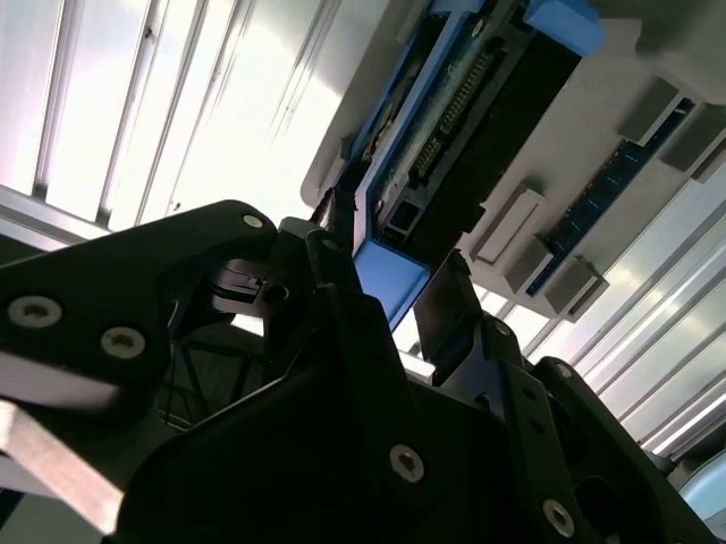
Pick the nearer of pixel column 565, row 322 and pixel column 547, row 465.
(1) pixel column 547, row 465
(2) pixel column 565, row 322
1
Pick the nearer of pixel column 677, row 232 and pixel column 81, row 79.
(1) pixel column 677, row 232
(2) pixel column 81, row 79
2
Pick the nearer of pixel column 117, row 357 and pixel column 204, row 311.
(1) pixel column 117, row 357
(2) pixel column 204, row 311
1
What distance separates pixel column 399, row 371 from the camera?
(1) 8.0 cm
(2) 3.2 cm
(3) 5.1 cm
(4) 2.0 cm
1
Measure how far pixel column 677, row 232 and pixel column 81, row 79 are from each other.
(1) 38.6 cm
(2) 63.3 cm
1
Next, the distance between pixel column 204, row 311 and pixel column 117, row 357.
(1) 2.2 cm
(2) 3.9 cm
2
